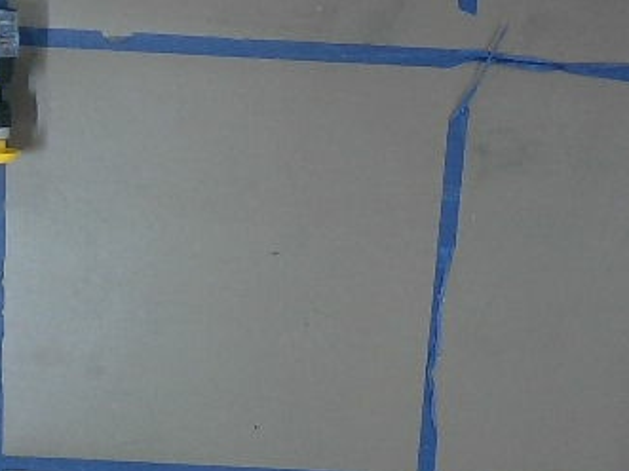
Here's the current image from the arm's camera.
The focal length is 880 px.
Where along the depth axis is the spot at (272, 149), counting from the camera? 18.4 inches
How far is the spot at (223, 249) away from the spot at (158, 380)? 3.3 inches
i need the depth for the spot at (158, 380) 19.3 inches
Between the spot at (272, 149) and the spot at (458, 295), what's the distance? 5.1 inches
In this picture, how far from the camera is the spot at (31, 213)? 18.5 inches
